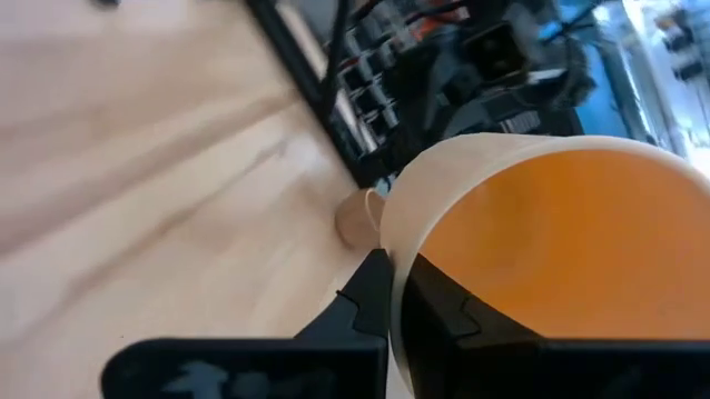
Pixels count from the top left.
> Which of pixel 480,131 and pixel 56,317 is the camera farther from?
Pixel 480,131.
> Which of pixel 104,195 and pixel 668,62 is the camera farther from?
Pixel 668,62.
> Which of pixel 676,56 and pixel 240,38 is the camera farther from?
Pixel 676,56.
